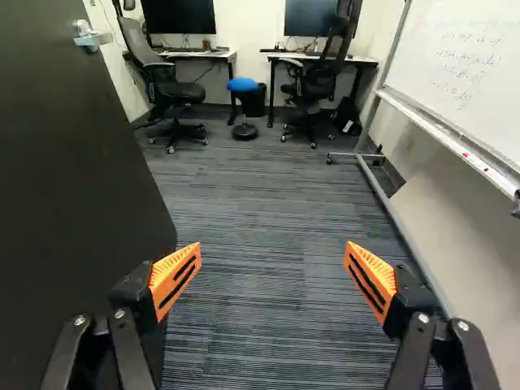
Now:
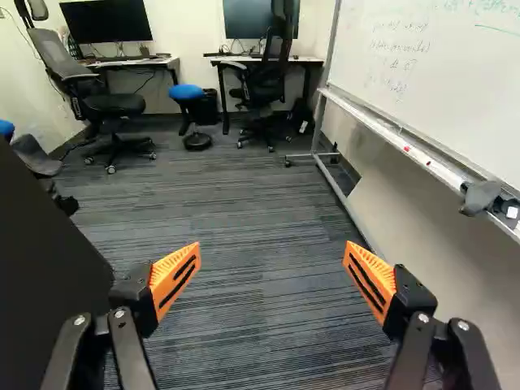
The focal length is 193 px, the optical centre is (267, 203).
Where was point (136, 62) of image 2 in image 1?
[200, 54]
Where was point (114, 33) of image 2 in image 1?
[183, 26]
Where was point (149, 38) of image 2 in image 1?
[213, 32]
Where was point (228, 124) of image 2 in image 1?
[272, 118]
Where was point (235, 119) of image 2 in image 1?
[278, 114]
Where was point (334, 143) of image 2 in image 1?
[379, 145]
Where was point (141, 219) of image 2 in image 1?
[196, 195]
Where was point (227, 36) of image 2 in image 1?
[285, 34]
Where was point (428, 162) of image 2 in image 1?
[486, 169]
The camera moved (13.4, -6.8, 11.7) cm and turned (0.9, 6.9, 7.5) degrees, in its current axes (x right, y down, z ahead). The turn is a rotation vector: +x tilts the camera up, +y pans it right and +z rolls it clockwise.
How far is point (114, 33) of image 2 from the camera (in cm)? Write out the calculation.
Match in image 1: (183, 26)
Lens distortion: too large to triangulate
Depth by eye ≈ 198.9 cm
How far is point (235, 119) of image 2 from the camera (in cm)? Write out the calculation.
Match in image 1: (278, 114)
Lens distortion: small
Without the rotation = (278, 114) rotated by (-0.9, -6.9, -7.5) degrees = (243, 118)
Disparity in x = 243 − 235 = 8 px, too small to triangulate
Depth by eye ≈ 286.8 cm
